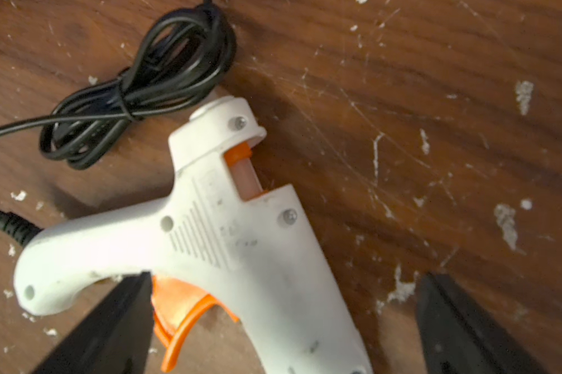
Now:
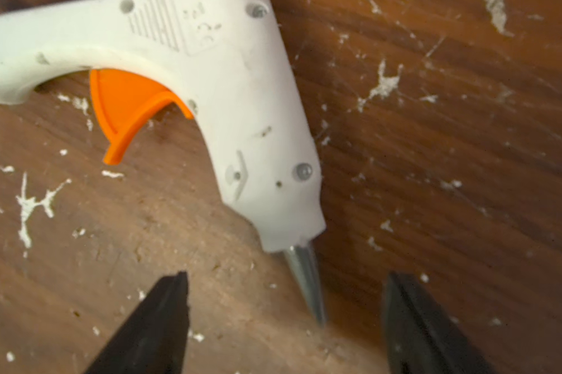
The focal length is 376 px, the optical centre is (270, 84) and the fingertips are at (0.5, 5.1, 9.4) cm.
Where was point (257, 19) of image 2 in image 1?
[290, 228]
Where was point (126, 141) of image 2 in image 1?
[180, 345]
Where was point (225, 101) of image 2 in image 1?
[270, 317]
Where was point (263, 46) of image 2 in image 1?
[300, 258]
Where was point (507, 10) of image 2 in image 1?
[517, 228]
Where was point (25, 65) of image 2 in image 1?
[78, 280]
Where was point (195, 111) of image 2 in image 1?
[242, 324]
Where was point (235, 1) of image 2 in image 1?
[268, 215]
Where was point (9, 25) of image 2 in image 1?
[61, 246]
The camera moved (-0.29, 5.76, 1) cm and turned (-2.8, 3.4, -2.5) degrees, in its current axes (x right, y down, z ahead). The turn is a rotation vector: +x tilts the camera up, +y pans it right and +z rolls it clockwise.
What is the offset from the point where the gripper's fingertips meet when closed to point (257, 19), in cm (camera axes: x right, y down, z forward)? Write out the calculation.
In image 1: (290, 228)
Lens distortion: small
With the camera's turn undone = (290, 228) rotated by (2.8, -3.4, 2.5) degrees = (262, 207)
Disparity in y = 207 - 19 = 188 px
Pixels from centre = 207 - 84 = 123 px
Depth = (focal length * move down - pixels from centre * move ahead) / disparity = (376 * 5.76 - 123 * 1) / 188 = (2165.76 - 123) / 188 = 2042.76 / 188 = 10.9 cm
Right of the camera = (x - centre x) * depth / focal length = (257 - 270) * 10.9 / 376 = -0.4 cm
Down from the camera = (y - centre y) * depth / focal length = (19 - 84) * 10.9 / 376 = -1.9 cm
Offset = (right, down, depth) - fingertips = (-0.4, -1.9, 10.9) - (0.5, 5.1, 9.4) = (-0.9, -7.0, 1.5) cm
Would the fingertips close on that exact spot? no
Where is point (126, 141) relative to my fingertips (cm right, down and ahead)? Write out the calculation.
In image 1: (180, 345)
Lens distortion: small, but non-square pixels can throw off triangulation
Estimated depth ~ 12.5 cm
Right of the camera = (x - centre x) * depth / focal length = (126 - 270) * 12.5 / 376 = -4.8 cm
Down from the camera = (y - centre y) * depth / focal length = (141 - 84) * 12.5 / 376 = 1.9 cm
Offset = (right, down, depth) - fingertips = (-4.8, 1.9, 12.5) - (0.5, 5.1, 9.4) = (-5.3, -3.2, 3.1) cm
Would the fingertips close on that exact spot? no
